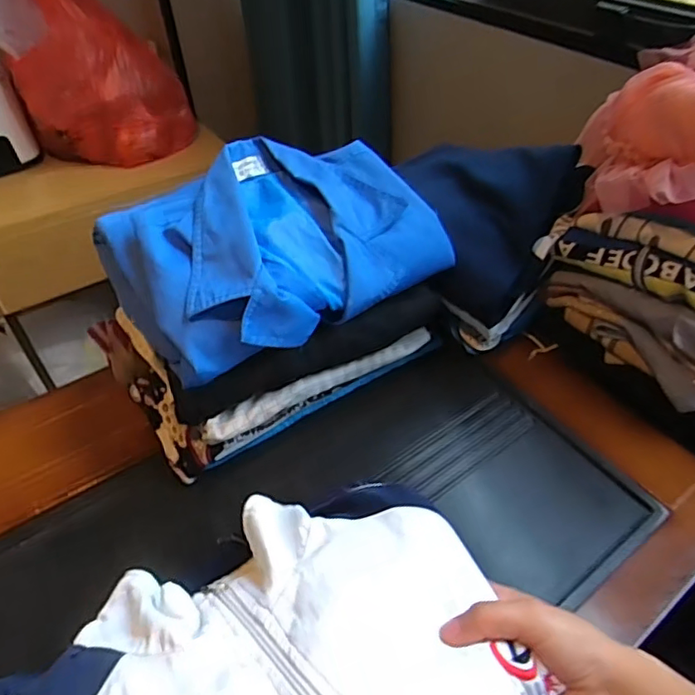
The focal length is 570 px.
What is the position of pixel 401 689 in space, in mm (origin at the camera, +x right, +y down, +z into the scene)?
(32, 188, 332)

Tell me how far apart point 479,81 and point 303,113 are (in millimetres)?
447

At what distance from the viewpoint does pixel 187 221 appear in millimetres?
560

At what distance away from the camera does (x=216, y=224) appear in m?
0.54

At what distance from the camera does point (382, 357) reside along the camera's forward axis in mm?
657

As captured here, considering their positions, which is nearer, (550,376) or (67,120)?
(550,376)

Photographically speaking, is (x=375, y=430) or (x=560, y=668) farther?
(x=375, y=430)

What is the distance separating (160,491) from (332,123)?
0.90 m

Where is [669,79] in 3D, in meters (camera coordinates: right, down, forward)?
(0.331, -0.275, 0.533)

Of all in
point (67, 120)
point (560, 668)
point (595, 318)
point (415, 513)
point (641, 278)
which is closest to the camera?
point (560, 668)

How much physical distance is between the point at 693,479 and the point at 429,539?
0.33 metres

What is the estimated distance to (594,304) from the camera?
0.64m

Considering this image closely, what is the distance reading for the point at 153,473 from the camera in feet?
2.07

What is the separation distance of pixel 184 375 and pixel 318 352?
0.431ft

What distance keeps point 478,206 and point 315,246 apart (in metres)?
0.23

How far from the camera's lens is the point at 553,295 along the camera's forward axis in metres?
0.68

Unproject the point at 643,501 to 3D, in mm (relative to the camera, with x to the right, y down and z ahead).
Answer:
(297, 153, 557)

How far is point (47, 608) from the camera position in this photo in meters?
0.55

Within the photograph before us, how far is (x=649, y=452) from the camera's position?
1.957 ft

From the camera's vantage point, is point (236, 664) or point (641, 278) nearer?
point (236, 664)

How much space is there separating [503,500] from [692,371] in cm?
23.9

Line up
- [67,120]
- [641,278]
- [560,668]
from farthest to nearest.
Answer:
[67,120] > [641,278] > [560,668]

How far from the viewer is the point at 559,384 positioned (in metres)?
0.68
